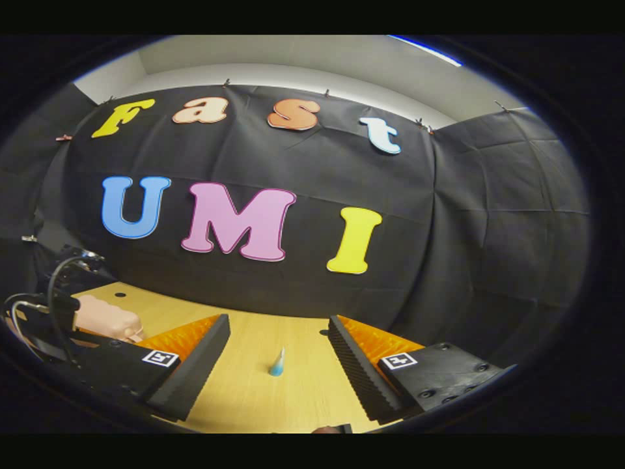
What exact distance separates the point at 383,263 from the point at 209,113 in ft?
3.35

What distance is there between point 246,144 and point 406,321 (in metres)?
1.14

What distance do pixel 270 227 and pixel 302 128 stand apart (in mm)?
463

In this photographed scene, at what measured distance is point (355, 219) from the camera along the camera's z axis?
2.410 feet

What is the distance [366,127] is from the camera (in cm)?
71.6

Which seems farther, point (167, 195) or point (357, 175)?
point (357, 175)

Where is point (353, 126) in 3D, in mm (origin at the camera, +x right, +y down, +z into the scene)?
(202, -528, 703)

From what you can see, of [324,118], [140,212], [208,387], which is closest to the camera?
[208,387]

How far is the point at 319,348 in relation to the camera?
539 millimetres

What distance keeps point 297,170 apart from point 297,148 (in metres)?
0.10

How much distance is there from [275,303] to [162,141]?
35.38 inches

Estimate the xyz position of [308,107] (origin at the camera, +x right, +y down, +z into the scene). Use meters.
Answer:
(0.019, -0.619, 0.661)

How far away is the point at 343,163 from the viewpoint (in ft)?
2.31

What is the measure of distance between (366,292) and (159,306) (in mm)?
872

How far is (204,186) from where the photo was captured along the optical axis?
58.9 centimetres

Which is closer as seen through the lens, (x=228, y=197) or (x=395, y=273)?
(x=228, y=197)

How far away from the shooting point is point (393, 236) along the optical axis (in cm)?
78.5

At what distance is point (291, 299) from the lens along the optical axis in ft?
2.37

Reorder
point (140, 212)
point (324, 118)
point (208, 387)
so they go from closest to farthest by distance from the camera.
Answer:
point (208, 387) → point (140, 212) → point (324, 118)

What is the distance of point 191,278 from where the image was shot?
62.5 centimetres

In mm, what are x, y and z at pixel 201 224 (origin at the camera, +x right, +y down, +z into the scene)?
(-379, -47, 604)

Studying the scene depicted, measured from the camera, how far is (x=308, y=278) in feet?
2.37

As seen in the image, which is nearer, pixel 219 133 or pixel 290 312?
pixel 219 133
